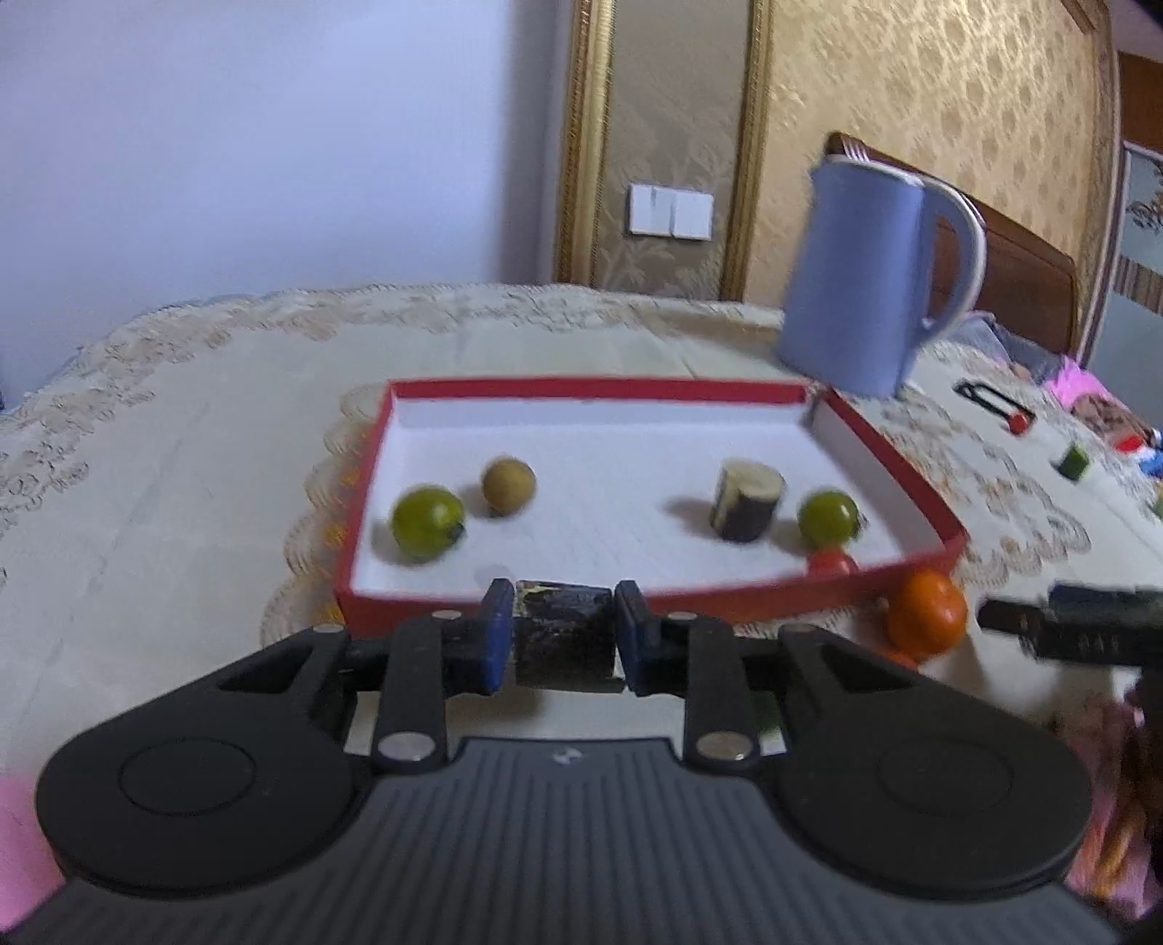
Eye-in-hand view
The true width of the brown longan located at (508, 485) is 2.7 cm.
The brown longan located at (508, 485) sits 26.2 cm from the camera.
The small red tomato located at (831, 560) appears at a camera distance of 22.9 cm.
